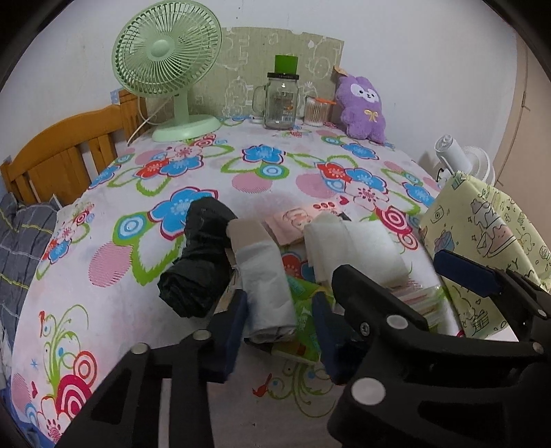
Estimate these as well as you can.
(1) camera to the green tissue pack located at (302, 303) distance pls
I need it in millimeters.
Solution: 130
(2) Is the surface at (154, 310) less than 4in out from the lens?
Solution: No.
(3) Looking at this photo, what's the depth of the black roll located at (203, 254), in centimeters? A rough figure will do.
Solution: 15
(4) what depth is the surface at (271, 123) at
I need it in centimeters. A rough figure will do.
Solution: 43
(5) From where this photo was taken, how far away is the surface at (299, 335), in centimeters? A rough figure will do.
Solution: 12
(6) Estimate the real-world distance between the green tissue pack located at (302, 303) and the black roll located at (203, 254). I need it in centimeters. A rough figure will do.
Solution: 8
